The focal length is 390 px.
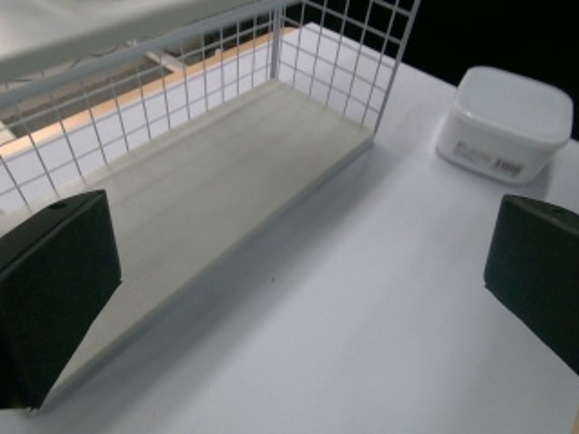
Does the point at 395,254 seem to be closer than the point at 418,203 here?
Yes

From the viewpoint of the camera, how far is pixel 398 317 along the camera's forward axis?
0.307 metres

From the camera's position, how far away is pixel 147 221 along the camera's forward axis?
0.321 meters

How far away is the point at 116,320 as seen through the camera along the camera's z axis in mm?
262

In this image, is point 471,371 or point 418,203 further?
point 418,203

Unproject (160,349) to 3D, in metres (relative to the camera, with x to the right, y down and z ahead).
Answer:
(-0.090, 0.092, 0.268)

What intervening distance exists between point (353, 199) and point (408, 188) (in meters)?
0.063

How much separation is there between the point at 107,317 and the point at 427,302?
24.2 centimetres

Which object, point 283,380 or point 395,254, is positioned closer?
point 283,380

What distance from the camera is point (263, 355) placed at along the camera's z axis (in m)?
0.274

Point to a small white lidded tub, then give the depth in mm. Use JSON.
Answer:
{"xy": [505, 123], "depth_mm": 390}

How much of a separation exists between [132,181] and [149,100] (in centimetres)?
13.8

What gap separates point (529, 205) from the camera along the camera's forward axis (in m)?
0.084

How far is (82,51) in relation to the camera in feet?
0.458

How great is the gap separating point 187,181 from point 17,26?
22.7 cm

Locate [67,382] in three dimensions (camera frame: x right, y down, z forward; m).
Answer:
(-0.137, 0.103, 0.237)

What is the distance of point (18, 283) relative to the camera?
62 mm

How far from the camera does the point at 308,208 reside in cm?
37.3
